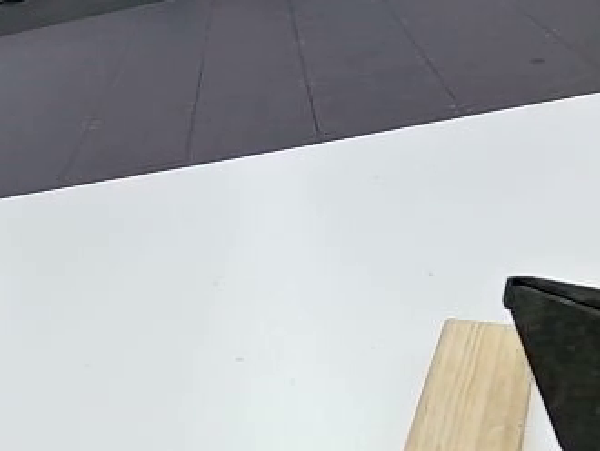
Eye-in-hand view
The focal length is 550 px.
Question: What's the range from the camera to pixel (490, 319)?
(A) 27 centimetres
(B) 15 centimetres
Answer: A

Question: What's the range from the camera to pixel (302, 406)?
(A) 106 centimetres
(B) 25 centimetres
(C) 52 centimetres
Answer: B

Question: What's the range from the camera to pixel (177, 426)?
(A) 7 centimetres
(B) 49 centimetres
(C) 25 centimetres
(D) 13 centimetres
Answer: C

Question: What's the range from the camera to pixel (280, 348)?
(A) 64 centimetres
(B) 43 centimetres
(C) 19 centimetres
(D) 28 centimetres
Answer: D

